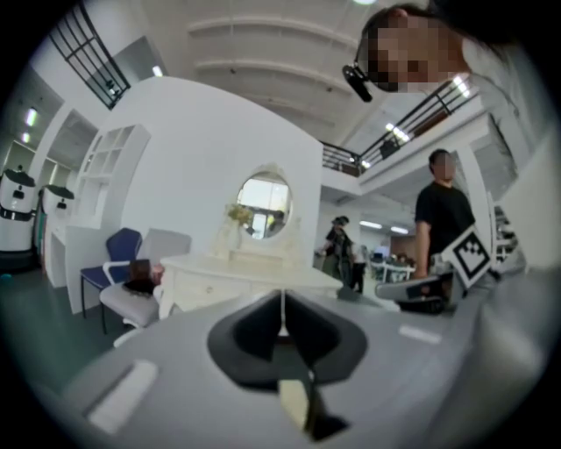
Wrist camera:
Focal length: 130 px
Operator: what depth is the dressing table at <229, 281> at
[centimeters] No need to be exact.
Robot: About 57 cm
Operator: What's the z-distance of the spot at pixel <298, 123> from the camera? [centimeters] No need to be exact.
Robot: About 466 cm
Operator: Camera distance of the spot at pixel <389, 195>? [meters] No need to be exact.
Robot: About 3.01 m
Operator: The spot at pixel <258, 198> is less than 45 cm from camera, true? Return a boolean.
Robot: False
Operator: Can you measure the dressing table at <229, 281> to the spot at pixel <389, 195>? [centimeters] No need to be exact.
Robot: About 420 cm
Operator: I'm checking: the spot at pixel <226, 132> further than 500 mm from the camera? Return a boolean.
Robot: True
